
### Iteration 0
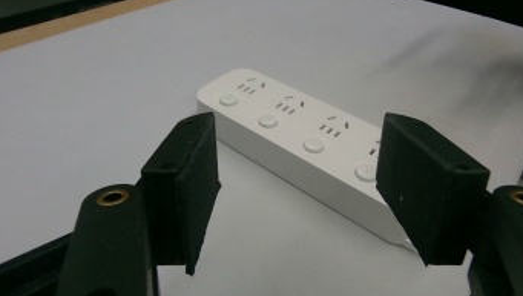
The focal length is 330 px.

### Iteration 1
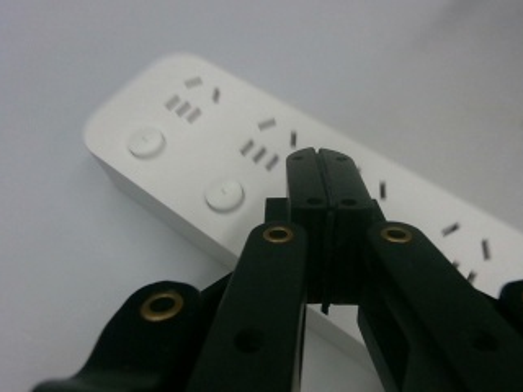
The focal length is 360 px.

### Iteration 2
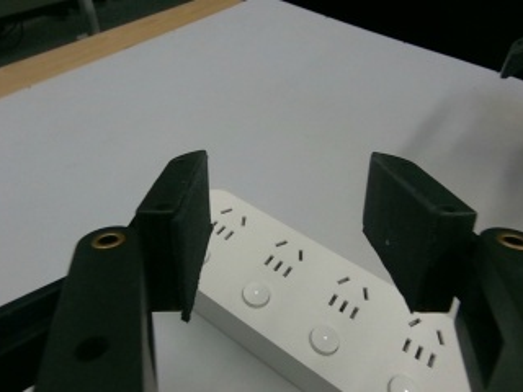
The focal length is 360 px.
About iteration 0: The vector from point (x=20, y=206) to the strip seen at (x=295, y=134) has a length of 201 mm.
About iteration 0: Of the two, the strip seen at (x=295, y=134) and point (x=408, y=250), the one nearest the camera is point (x=408, y=250).
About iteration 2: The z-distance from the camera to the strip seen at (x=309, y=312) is 188 mm.
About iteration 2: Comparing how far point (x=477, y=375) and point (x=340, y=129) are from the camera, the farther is point (x=340, y=129).
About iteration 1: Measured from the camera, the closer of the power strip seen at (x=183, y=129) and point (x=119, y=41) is the power strip seen at (x=183, y=129).
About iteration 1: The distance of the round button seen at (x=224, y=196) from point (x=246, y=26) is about 142 mm.
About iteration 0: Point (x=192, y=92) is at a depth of 342 mm.
